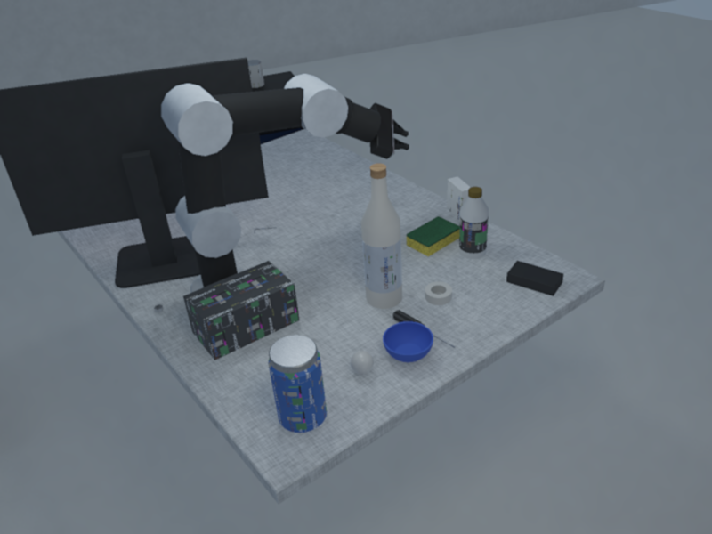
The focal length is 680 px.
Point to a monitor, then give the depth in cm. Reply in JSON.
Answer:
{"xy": [119, 159], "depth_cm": 141.3}

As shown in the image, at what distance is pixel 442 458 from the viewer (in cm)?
187.9

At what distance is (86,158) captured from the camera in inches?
55.00

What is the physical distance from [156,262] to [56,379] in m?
0.96

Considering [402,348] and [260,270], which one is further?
[260,270]

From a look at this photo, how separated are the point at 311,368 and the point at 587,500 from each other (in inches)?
41.43

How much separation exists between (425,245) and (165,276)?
0.58m

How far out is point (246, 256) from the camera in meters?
1.57

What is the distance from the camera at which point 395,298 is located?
1.37 metres

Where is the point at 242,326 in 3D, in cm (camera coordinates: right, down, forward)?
(-21.5, 11.2, 128.4)

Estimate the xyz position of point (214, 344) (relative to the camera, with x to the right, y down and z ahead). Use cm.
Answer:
(-26.5, 14.5, 126.4)

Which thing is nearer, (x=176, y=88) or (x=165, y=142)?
(x=176, y=88)

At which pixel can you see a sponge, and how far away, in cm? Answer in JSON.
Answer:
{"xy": [432, 236], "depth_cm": 153.4}

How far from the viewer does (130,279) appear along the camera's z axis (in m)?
1.50

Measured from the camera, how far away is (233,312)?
1.26m

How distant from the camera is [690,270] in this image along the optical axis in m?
2.52

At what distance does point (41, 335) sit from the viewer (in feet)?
7.98

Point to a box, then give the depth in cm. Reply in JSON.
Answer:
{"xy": [457, 195], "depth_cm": 161.9}

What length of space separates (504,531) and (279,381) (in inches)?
36.52
